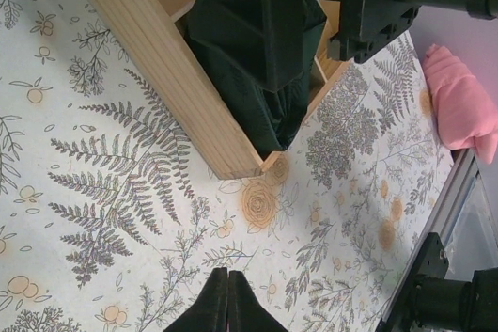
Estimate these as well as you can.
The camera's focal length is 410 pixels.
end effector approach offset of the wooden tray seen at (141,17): 16.3 centimetres
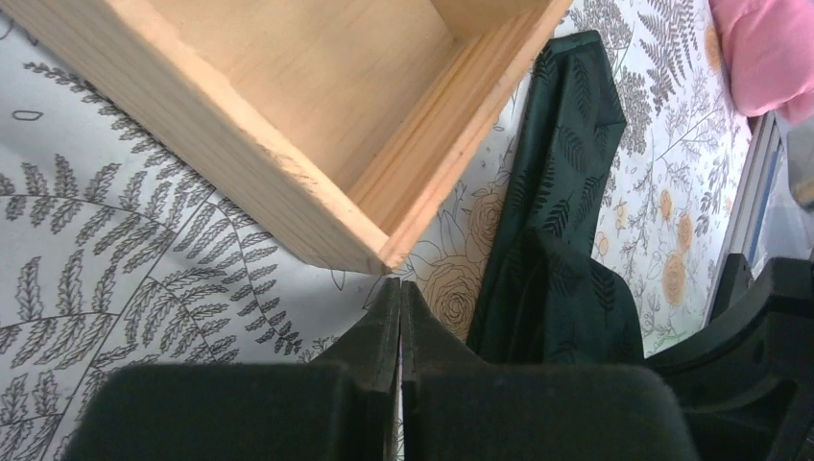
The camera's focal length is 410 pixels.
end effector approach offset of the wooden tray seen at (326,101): 4.0 centimetres
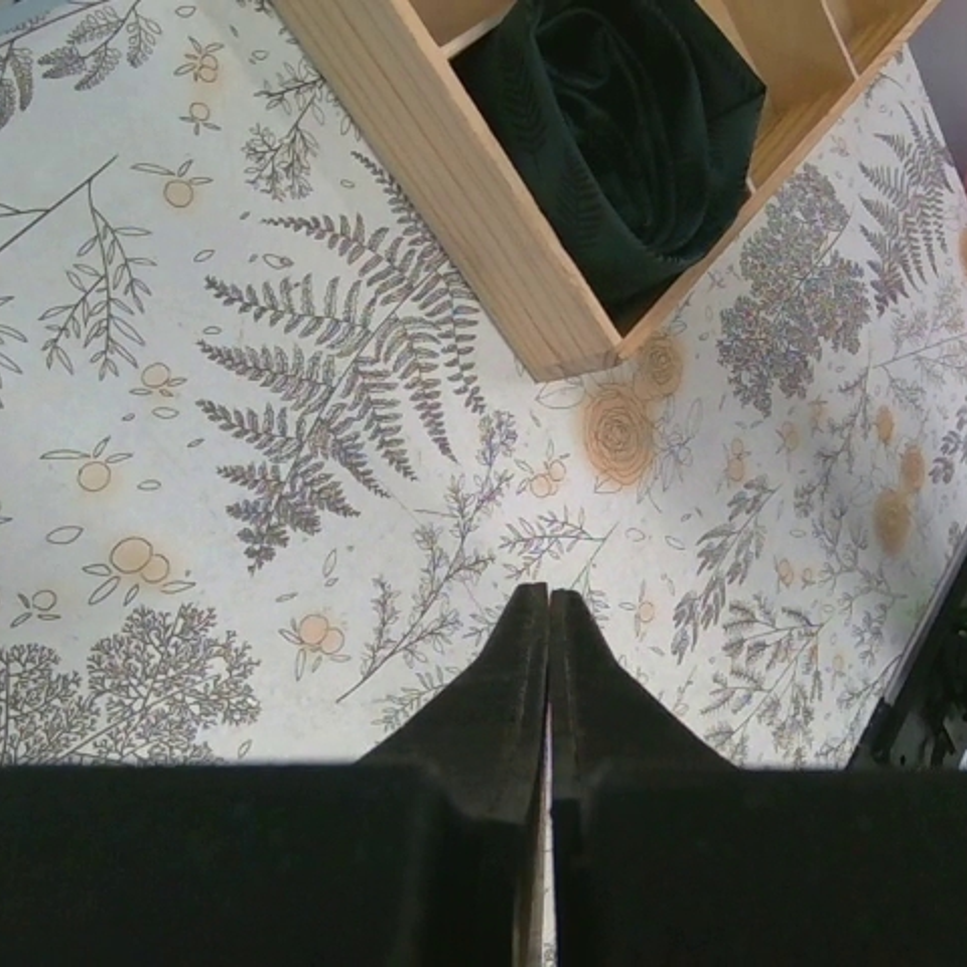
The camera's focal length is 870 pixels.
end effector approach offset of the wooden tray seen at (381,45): 19.3 centimetres
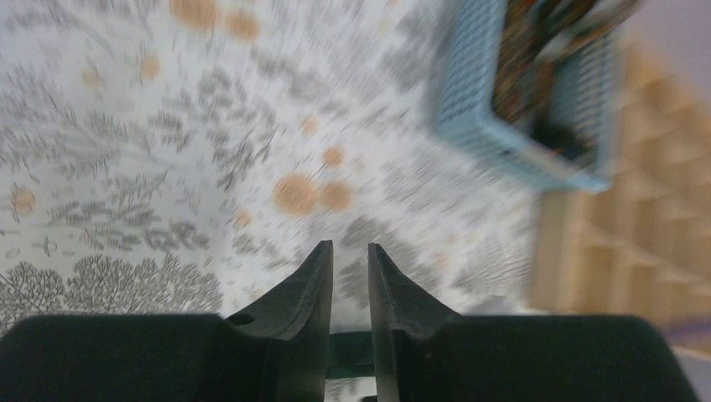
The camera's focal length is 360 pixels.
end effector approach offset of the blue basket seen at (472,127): 20.5 centimetres
